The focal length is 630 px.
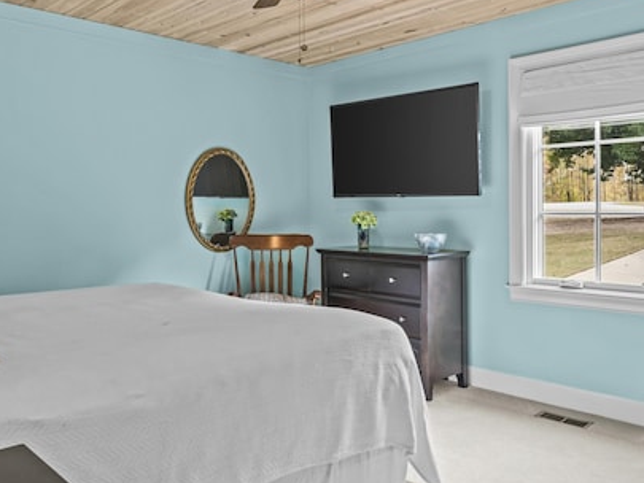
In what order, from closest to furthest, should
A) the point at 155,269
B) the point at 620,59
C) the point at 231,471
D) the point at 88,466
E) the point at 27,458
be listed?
the point at 27,458 < the point at 88,466 < the point at 231,471 < the point at 620,59 < the point at 155,269

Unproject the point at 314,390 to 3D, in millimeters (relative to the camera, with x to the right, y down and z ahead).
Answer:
(-29, 532, 2231)

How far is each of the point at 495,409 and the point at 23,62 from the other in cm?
360

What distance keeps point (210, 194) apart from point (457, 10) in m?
2.18

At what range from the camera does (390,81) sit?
4.91 metres

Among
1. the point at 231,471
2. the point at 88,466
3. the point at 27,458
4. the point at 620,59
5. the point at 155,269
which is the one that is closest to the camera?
the point at 27,458

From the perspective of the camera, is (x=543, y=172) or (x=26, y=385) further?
(x=543, y=172)

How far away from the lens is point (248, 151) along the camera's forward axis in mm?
5046

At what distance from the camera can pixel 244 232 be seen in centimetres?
503

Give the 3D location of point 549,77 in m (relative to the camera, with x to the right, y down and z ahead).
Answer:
(1.42, -1.03, 3.96)

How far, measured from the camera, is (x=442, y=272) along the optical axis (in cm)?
426

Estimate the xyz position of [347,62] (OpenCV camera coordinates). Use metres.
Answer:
(0.21, -1.48, 5.20)

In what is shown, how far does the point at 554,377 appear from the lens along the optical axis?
406 centimetres

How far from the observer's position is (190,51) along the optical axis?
4615mm

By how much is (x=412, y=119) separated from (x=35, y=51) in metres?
2.56

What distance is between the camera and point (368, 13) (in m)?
3.96

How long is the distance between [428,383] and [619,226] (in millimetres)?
1541

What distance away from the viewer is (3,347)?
7.14 ft

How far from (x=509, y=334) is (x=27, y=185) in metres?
3.26

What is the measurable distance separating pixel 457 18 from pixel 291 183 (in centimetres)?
197

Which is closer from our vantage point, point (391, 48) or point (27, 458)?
point (27, 458)

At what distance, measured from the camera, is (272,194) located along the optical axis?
17.2 ft

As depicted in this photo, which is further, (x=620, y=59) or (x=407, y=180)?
(x=407, y=180)
